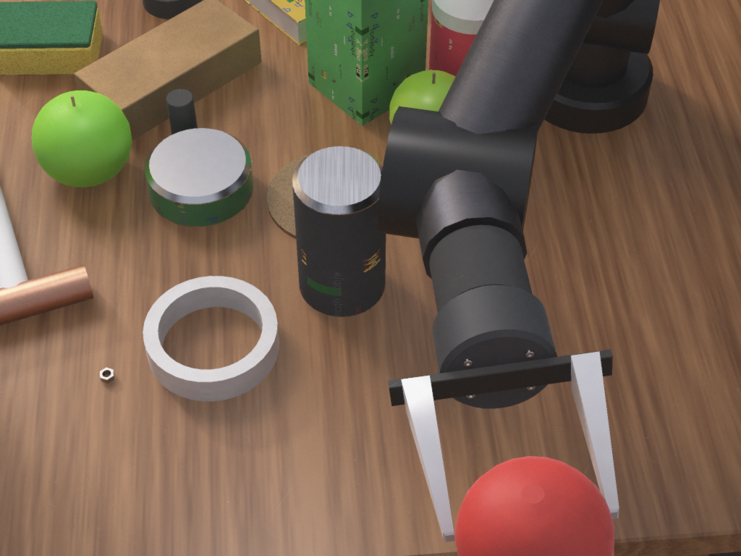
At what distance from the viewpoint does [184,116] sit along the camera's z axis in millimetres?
1078

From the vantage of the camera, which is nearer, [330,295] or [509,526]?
[509,526]

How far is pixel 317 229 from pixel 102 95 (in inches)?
9.95

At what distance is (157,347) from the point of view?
94.0 cm

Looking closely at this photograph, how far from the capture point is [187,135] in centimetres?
106.5

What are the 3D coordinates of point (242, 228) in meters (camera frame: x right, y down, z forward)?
(-0.102, -0.040, 1.046)

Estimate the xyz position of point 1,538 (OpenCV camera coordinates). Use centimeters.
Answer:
(-24.5, 17.3, 86.9)

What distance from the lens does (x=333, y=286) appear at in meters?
0.96

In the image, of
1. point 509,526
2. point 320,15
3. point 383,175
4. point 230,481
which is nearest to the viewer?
point 509,526

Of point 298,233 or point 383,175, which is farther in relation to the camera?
point 298,233

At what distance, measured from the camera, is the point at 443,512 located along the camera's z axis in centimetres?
65.8

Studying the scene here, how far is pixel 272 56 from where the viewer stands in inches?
46.44

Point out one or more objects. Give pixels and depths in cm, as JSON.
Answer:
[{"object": "can", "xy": [339, 231], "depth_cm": 90.9}, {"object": "nut", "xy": [105, 372], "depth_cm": 95.2}]

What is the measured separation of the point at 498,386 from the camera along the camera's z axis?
72.1 centimetres

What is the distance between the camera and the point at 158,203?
1.04 metres

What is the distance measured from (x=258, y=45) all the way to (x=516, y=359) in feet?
1.76

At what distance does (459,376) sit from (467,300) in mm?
42

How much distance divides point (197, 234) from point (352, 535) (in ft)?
0.97
